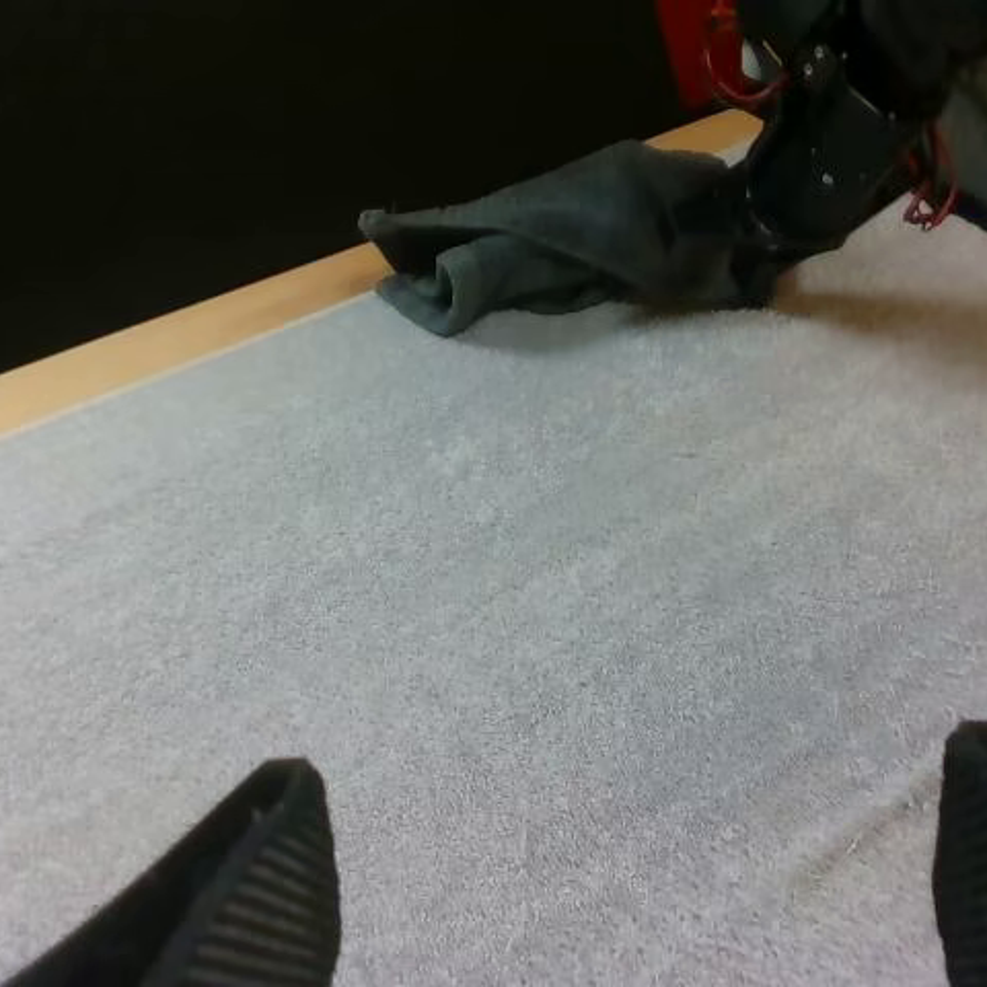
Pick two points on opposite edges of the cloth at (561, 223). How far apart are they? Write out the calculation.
True size ≈ 7.7 cm
Endpoints: (556, 172), (570, 311)
Apparent size = √((570 - 556)² + (311 - 172)²) = 140 px
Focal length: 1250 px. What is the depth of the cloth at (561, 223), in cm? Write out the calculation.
Depth = focal length · true size / apparent size = 1250 · 7.7 / 140 = 68.8 cm
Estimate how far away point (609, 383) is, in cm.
67.6
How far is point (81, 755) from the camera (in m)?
0.495
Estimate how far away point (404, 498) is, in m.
0.605
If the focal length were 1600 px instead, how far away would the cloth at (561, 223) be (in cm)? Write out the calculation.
Depth = focal length · true size / apparent size = 1600 · 7.7 / 140 = 88.0 cm
